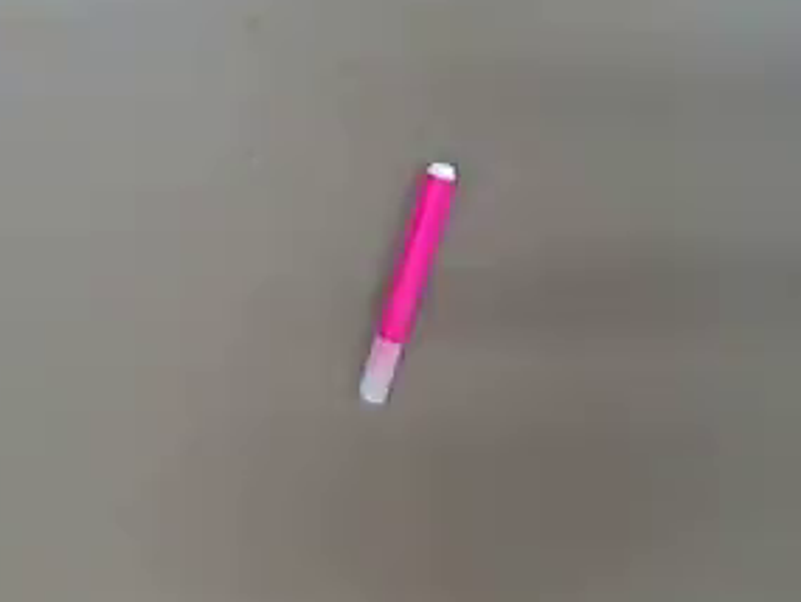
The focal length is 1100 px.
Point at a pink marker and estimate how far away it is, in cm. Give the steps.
Position in the image: (437, 181)
Opposite edges: (371, 404), (446, 165)
Span in the image = √((446 − 371)² + (404 − 165)²) = 250 px
Real span ≈ 13.4 cm
Depth = focal length × real span ÷ span in the image = 1100 × 13.4 ÷ 250 = 59.0 cm
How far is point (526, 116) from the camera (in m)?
0.560
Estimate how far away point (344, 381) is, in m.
0.594
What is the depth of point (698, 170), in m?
0.574
